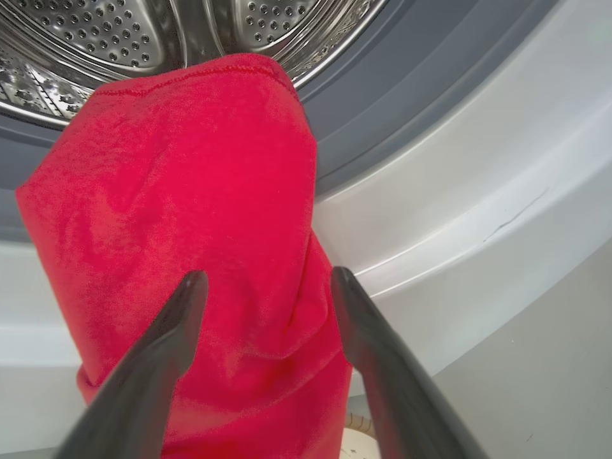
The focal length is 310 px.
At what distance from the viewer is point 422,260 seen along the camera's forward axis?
19.5 cm

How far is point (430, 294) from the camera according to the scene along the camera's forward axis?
0.20 m

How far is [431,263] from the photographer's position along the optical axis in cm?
19.4

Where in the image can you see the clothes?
(189, 210)

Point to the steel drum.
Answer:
(125,38)

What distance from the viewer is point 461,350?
0.961 ft
